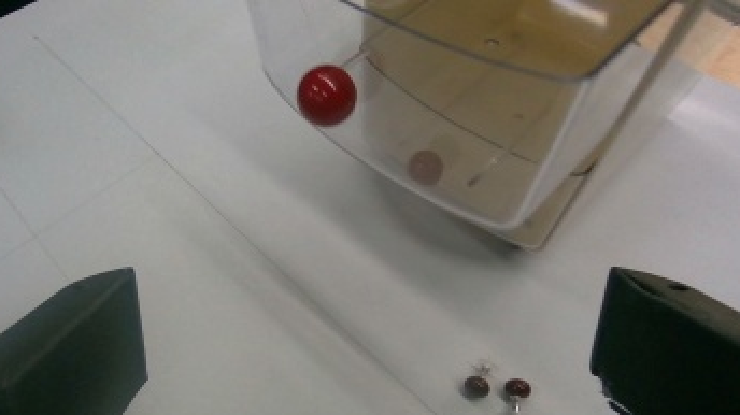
Report the depth value at the red bead at (325, 91). Tell me briefly.
The range from the camera to the red bead at (325, 91) is 130 mm.
How wide must the gripper open to fit around the red bead at (325, 91)? Tell me briefly.
From the image, the width of the red bead at (325, 91) is estimated at 17 mm.
